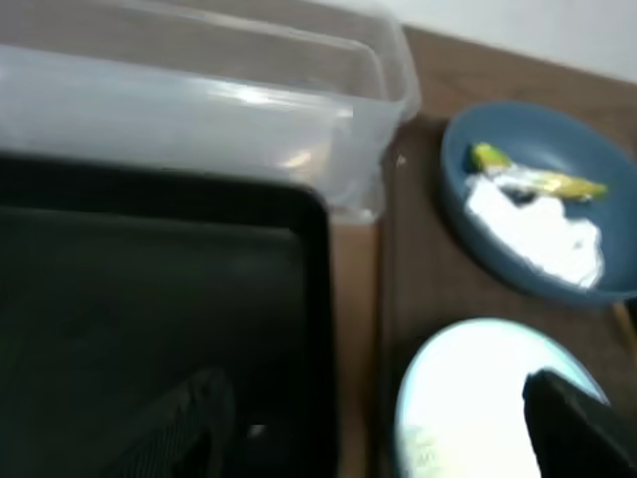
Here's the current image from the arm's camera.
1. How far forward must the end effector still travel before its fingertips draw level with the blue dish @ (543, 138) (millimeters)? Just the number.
336
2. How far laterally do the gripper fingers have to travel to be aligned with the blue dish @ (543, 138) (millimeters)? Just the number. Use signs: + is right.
157
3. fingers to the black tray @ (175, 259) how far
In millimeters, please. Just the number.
216
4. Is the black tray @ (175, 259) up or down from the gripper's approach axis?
down
